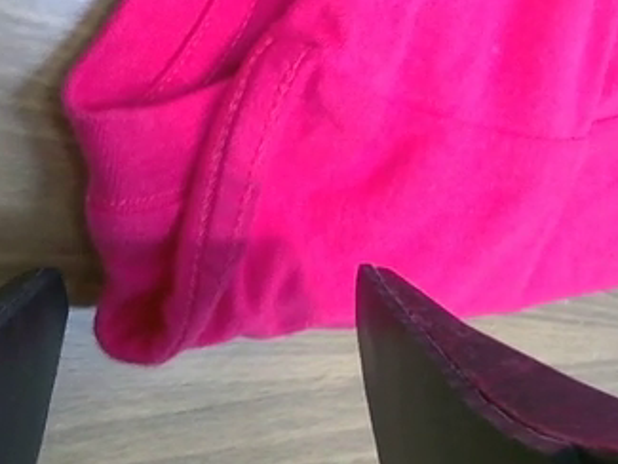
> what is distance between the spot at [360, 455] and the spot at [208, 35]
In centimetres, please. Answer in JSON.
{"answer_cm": 15}
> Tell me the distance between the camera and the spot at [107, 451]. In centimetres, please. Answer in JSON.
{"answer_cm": 17}
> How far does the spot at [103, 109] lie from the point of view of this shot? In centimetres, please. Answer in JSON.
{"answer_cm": 14}
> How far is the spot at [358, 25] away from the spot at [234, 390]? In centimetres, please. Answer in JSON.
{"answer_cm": 10}
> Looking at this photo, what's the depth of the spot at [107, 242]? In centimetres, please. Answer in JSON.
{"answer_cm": 14}
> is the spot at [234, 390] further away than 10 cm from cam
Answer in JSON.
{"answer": true}
